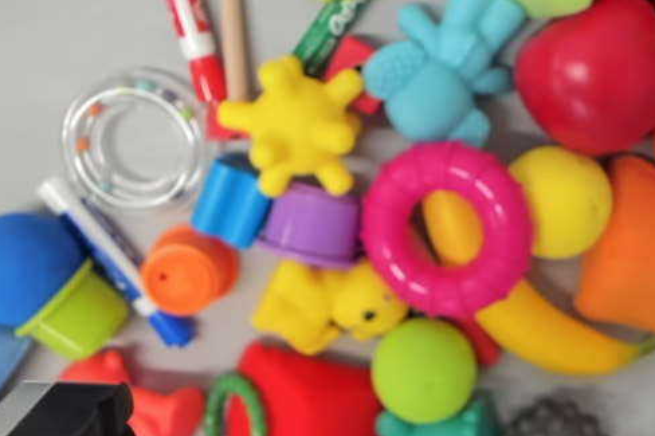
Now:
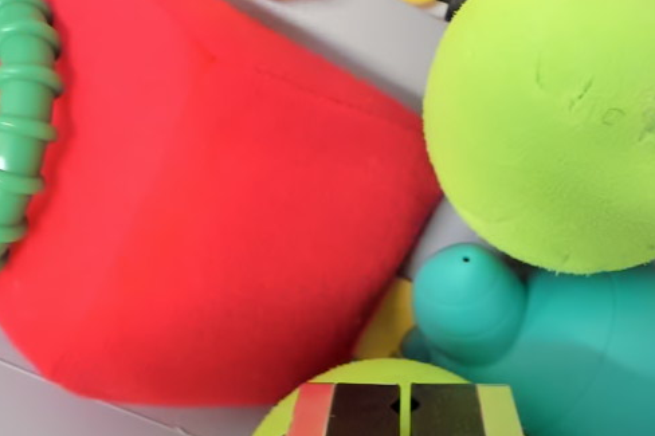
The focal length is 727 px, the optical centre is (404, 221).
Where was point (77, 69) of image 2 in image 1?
[268, 401]
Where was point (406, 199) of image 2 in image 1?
[377, 407]
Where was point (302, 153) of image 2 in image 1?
[340, 409]
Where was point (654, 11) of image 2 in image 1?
[426, 354]
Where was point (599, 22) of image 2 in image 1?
[411, 361]
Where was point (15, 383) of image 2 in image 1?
out of view
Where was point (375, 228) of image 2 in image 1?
[369, 420]
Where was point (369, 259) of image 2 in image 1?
[371, 429]
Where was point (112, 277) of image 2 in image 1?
out of view
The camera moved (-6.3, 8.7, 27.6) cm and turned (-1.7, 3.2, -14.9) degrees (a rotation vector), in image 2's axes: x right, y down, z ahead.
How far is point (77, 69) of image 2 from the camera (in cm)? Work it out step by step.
In image 1: (268, 401)
Lens distortion: small
With the camera's turn undone = (268, 401) rotated by (1.7, -3.2, 14.9) degrees = (187, 334)
Shift in y = 334 − 69 = 265 px
Pixels from centre = 334 − 221 = 113 px
Depth = (focal length × move down − pixels from centre × move ahead) ÷ shift = (727 × 8.7 − 113 × 27.6) ÷ 265 = (6324.9 − 3118.8) ÷ 265 = 3206.1 ÷ 265 = 12.1 cm
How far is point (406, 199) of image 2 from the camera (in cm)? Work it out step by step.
In image 1: (377, 407)
Lens distortion: small
With the camera's turn undone = (377, 407) rotated by (1.7, -3.2, 14.9) degrees = (293, 367)
Shift in y = 367 − 199 = 168 px
Pixels from centre = 367 − 221 = 146 px
Depth = (focal length × move down − pixels from centre × move ahead) ÷ shift = (727 × 8.7 − 146 × 27.6) ÷ 168 = (6324.9 − 4029.6) ÷ 168 = 2295.3 ÷ 168 = 13.7 cm
